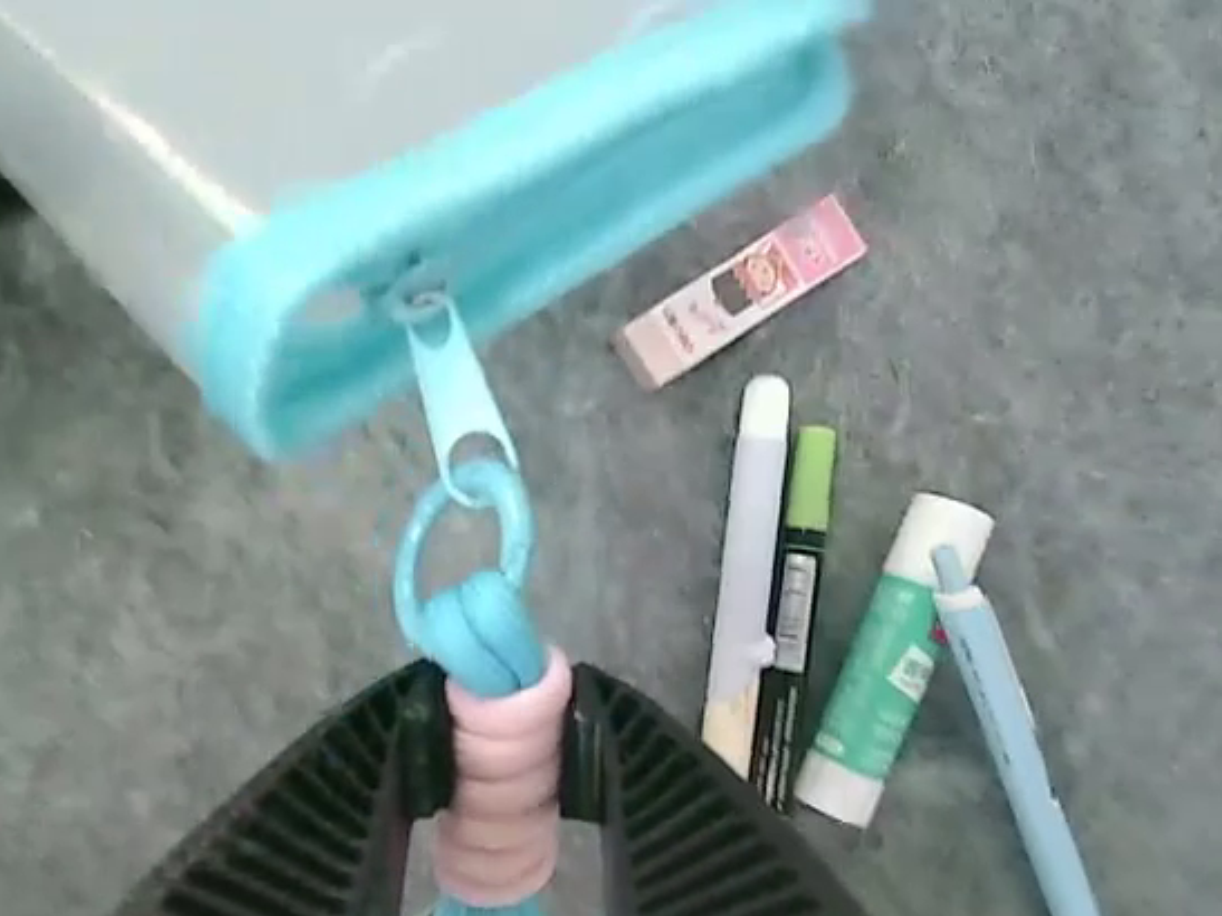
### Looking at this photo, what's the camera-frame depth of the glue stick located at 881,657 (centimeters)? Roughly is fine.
24

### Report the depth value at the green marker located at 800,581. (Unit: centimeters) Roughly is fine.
25

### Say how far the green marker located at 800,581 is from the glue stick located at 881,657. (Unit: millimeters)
26

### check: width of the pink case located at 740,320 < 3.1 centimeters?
yes

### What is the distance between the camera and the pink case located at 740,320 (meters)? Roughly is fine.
0.23

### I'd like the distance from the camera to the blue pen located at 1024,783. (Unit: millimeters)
250

